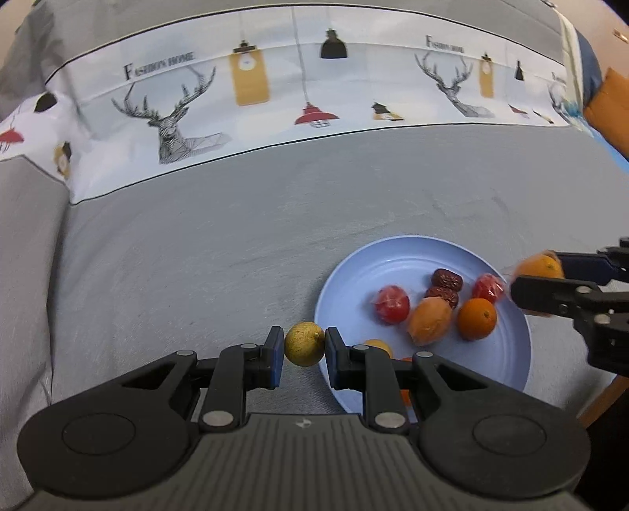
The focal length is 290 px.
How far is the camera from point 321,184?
36.2 centimetres

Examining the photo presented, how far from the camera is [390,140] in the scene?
0.432 m

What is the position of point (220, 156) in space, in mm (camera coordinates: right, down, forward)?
(-131, -159, 410)

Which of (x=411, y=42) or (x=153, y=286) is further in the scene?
(x=411, y=42)

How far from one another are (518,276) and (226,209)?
0.999ft

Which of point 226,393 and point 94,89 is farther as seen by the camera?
point 94,89

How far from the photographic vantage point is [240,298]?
0.867ft

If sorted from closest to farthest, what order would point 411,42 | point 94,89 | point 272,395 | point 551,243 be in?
point 272,395, point 551,243, point 94,89, point 411,42

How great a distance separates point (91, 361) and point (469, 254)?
0.384 metres

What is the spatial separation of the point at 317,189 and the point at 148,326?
0.812 feet

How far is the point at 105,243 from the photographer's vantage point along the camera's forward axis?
11.91 inches

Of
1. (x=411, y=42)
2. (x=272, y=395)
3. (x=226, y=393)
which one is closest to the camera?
(x=226, y=393)

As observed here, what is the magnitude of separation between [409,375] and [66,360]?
0.306m

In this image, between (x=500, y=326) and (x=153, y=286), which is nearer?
(x=500, y=326)

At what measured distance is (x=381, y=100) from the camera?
0.509 metres

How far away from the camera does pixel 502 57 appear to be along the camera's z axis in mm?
527

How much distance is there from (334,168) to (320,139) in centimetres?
8.4

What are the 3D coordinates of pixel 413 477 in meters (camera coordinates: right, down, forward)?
(0.020, 0.040, 0.041)

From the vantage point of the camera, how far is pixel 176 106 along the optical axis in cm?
42.4

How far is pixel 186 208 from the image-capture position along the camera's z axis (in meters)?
0.341

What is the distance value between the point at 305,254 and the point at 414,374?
214mm

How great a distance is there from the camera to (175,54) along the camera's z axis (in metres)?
0.374

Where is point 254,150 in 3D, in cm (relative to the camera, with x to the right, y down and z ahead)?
(-8.0, -16.8, 41.5)
